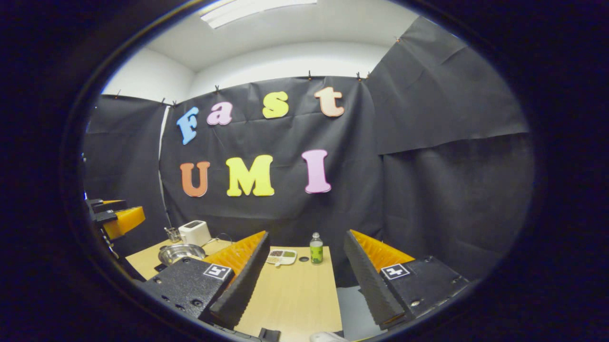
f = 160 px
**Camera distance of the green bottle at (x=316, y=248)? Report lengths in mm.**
619 millimetres.

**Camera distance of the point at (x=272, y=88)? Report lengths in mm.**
1011 millimetres.

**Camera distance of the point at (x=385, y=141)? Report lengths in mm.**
856 millimetres.

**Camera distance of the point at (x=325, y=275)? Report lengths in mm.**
536 millimetres.

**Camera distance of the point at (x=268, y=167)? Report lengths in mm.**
1014 millimetres.

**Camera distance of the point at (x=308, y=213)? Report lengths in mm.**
983 millimetres.

